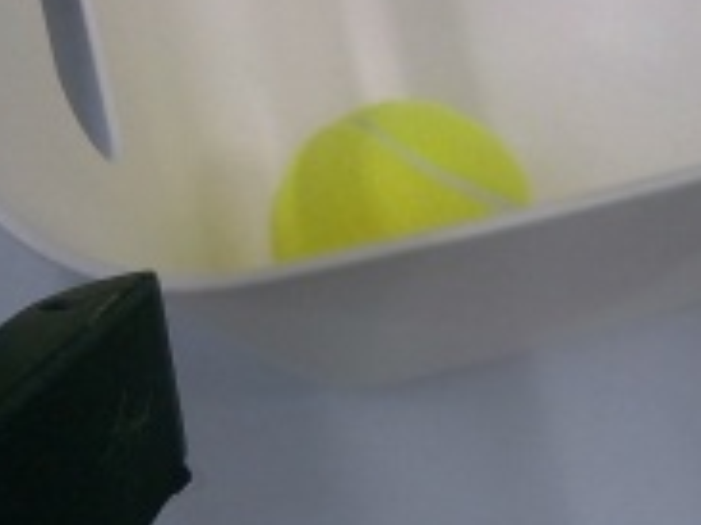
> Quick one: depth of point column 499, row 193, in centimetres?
20.1
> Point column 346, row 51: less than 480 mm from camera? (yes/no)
yes
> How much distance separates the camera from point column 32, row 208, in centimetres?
12.6
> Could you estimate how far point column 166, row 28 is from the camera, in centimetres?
26.9
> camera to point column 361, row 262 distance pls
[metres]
0.106
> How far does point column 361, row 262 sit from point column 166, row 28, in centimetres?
18.6
